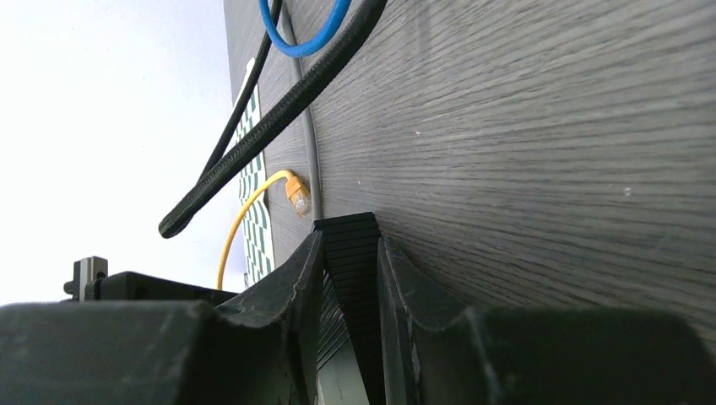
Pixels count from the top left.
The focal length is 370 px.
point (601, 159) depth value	6 cm
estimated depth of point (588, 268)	7 cm
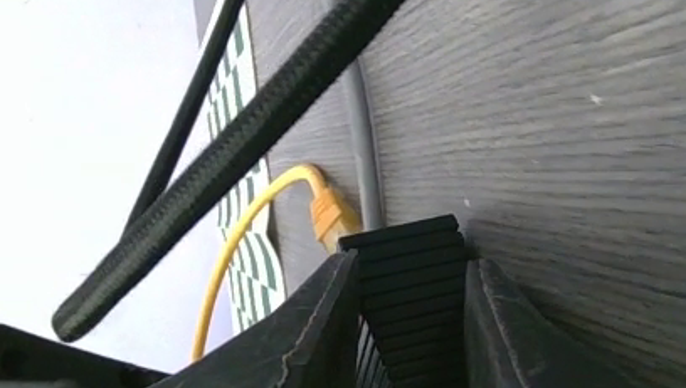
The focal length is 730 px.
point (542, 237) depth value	14 cm
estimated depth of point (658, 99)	10 cm
